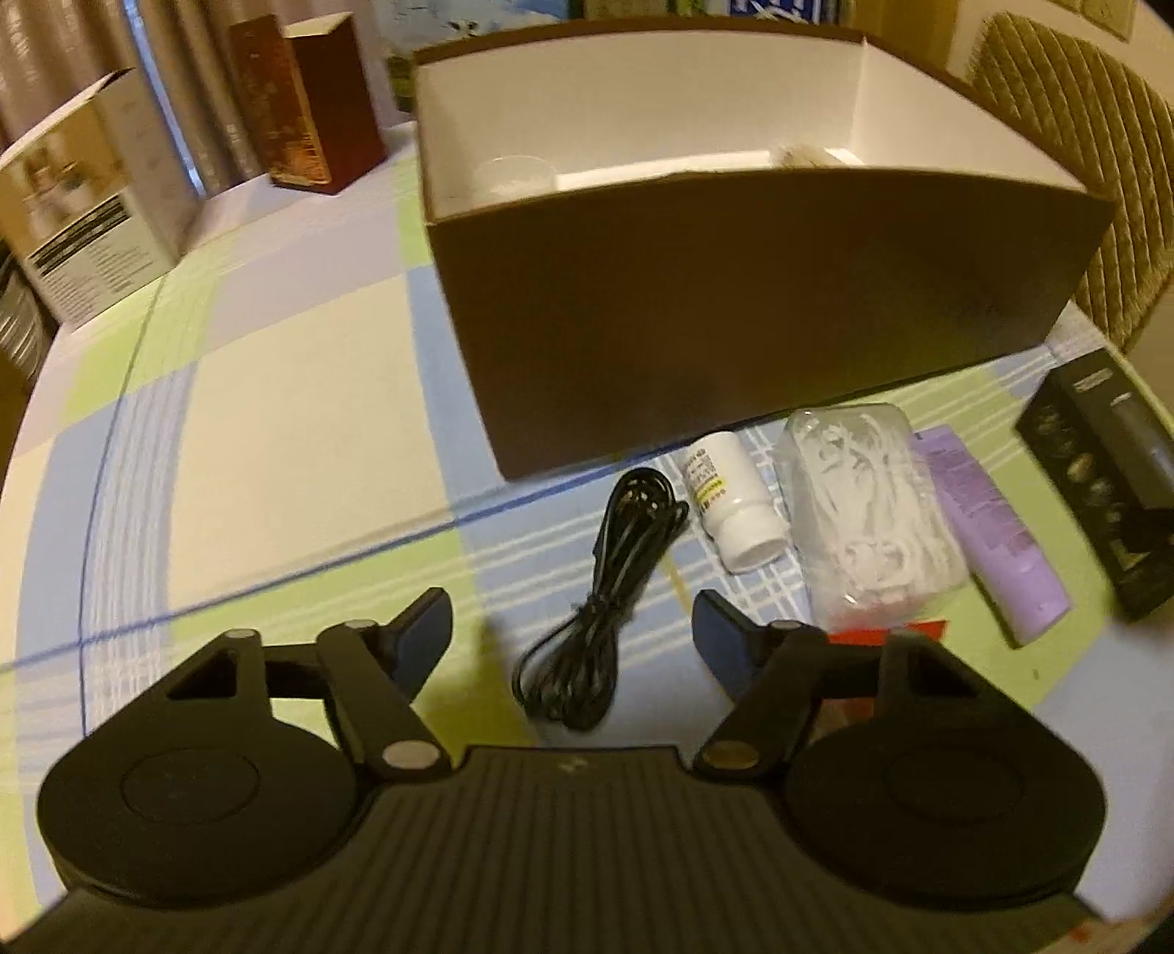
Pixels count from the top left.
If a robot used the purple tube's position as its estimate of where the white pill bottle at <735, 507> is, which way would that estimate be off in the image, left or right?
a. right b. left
a. right
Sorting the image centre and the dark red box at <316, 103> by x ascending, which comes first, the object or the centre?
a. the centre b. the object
b. the object
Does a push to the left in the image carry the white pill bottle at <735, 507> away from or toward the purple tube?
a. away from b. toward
a. away from
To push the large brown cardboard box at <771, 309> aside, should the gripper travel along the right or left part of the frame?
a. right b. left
a. right
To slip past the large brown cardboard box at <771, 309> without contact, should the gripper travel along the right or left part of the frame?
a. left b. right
a. left
